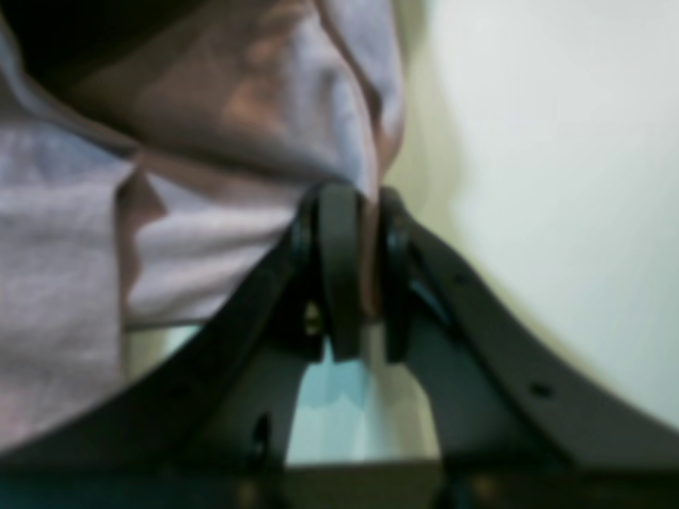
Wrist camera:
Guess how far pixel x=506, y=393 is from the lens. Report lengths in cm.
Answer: About 5.6 cm
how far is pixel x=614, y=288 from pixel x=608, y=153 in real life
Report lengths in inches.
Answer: About 1.4 in
